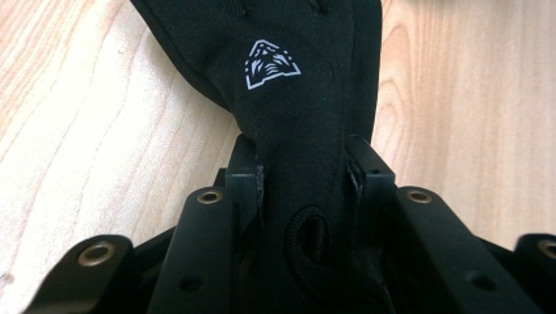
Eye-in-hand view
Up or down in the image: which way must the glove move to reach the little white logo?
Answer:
up
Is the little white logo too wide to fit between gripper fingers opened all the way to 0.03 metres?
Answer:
No
